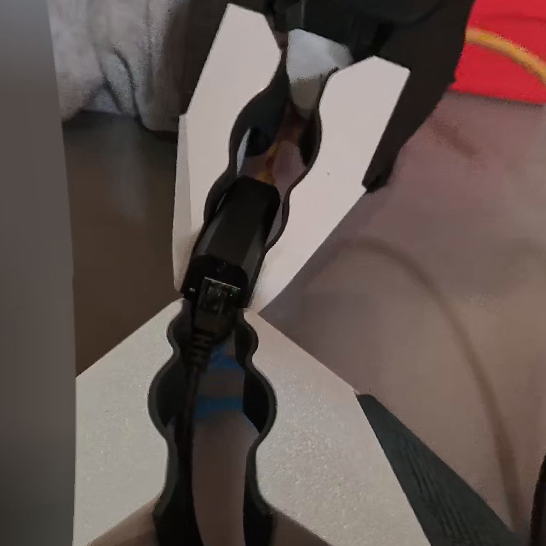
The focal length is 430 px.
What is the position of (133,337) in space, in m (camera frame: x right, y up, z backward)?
(-0.038, -0.018, -0.110)

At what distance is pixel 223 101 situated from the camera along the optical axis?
16.8 cm

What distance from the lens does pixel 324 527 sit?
0.06 m

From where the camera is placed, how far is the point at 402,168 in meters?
0.31

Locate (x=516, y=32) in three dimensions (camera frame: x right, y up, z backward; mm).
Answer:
(147, 144, -330)

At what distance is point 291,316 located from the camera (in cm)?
22.9

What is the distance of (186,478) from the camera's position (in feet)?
0.43

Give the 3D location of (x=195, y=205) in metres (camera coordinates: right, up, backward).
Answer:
(-0.030, 0.023, -0.164)

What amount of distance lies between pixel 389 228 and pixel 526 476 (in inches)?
5.74

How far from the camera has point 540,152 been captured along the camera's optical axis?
0.33m

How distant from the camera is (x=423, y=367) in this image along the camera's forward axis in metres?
0.22

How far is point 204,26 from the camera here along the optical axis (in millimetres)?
171

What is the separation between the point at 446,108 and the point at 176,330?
30.5 centimetres

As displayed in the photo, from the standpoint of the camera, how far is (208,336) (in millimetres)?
137
